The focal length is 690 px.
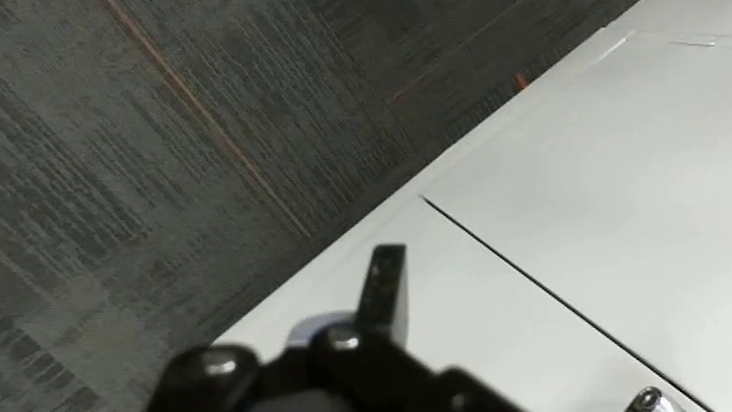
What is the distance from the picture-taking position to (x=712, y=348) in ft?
1.649

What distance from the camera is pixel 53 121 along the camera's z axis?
3.663 ft

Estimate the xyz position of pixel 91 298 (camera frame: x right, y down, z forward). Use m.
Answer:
(-0.436, 0.149, 1.195)

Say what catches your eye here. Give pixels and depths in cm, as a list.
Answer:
- handle (663,405): 47.7 cm

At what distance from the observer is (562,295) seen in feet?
2.165

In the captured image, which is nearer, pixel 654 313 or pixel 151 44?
pixel 654 313

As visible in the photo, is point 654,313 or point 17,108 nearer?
point 654,313

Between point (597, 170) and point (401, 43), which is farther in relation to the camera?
point (401, 43)

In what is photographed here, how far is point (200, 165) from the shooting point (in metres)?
1.191

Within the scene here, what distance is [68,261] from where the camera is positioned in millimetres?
1171

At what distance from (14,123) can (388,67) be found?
1.901ft

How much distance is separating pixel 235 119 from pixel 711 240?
0.811m

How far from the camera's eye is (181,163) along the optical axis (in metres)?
1.182

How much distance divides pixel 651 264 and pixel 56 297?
939mm

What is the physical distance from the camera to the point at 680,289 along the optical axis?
568mm

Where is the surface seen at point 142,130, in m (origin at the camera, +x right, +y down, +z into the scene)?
(-0.347, -0.120, 1.153)

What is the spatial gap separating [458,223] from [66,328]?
2.211 feet

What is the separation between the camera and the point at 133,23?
3.640 feet
